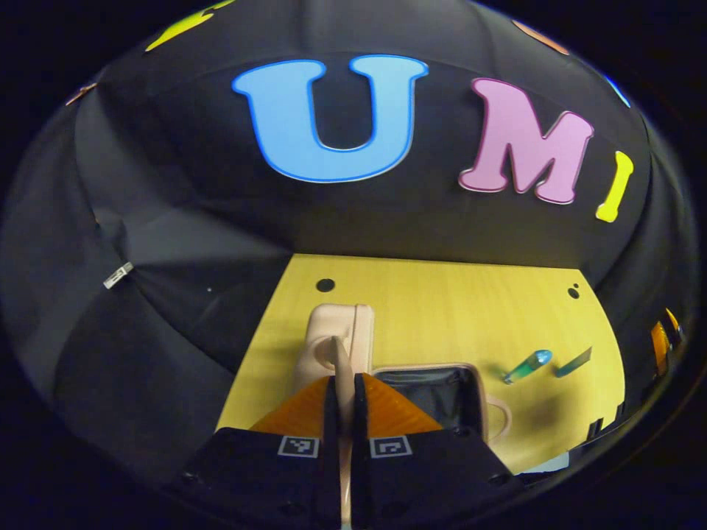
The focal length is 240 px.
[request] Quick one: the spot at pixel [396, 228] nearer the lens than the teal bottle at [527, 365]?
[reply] no
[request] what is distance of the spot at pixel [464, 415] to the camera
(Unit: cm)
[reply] roughly 32.3 cm
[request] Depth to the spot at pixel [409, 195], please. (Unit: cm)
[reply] roughly 51.2 cm
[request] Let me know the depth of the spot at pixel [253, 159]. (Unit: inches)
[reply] roughly 17.1 in
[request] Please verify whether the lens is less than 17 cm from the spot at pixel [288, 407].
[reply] yes
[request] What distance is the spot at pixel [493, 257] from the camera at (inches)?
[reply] roughly 26.1 in
